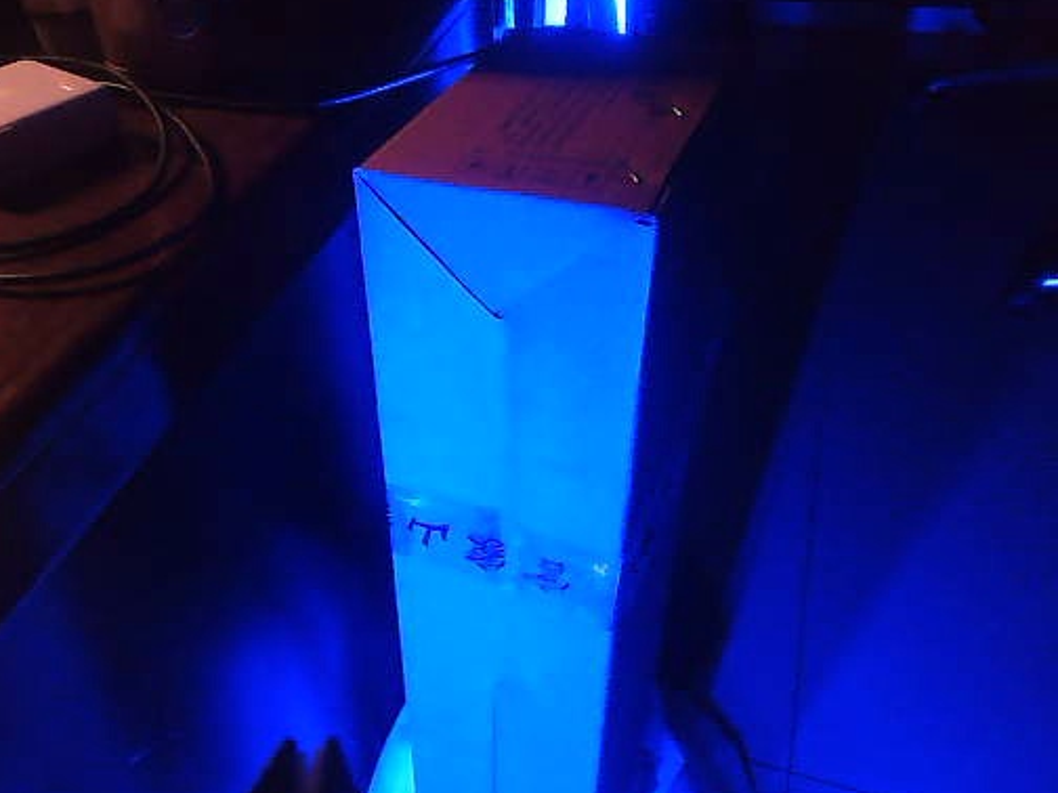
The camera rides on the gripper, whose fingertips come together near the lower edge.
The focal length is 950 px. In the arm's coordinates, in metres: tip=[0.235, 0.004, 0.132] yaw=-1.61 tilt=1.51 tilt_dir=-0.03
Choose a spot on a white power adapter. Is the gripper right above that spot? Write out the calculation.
White power adapter: at (5, 120)
Where the gripper would land: below the picture
Error right in the picture ≈ -0.179 m
Error up in the picture ≈ 0.359 m
Picture right, in the arm's axes = (cos(yaw), sin(yaw)) = (cos(-1.61), sin(-1.61)) = (-0.039, -0.999)
Picture up, in the arm's axes = (-sin(yaw), cos(yaw)) = (0.999, -0.039)
Move = error right * picture right + error up * picture up = -0.179 * (-0.039, -0.999) + 0.359 * (0.999, -0.039) = (0.366, 0.165) m
Target = tip + move = (0.235, 0.004) + (0.366, 0.165) = (0.601, 0.169) m
Distance to move = sqrt(0.366^2 + 0.165^2) = 0.401 m
Lined up (within 0.02 m)? 0.401 >= 0.02, so no
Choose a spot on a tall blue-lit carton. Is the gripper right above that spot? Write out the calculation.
Tall blue-lit carton: at (534, 412)
Where the gripper would land: below the picture
Error right in the picture ≈ 0.044 m
Error up in the picture ≈ 0.252 m
Picture right, in the arm's axes = (cos(yaw), sin(yaw)) = (cos(-1.61), sin(-1.61)) = (-0.039, -0.999)
Picture up, in the arm's axes = (-sin(yaw), cos(yaw)) = (0.999, -0.039)
Move = error right * picture right + error up * picture up = 0.044 * (-0.039, -0.999) + 0.252 * (0.999, -0.039) = (0.250, -0.054) m
Target = tip + move = (0.235, 0.004) + (0.250, -0.054) = (0.485, -0.050) m
Distance to move = sqrt(0.250^2 + (-0.054)^2) = 0.256 m
Lined up (within 0.02 m)? 0.256 >= 0.02, so no
